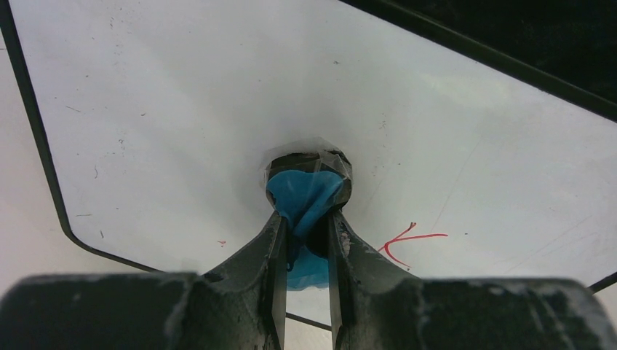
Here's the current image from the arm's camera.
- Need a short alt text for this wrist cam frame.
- Black gripper jaws around a crumpled blue and black item over a white surface with dark edging.
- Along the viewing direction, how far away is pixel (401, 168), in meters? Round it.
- 0.13 m.
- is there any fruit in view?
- No, none in view.
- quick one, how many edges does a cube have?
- 12 edges
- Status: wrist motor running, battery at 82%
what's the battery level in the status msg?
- The battery is at 82%.
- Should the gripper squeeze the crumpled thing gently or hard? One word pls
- Gently
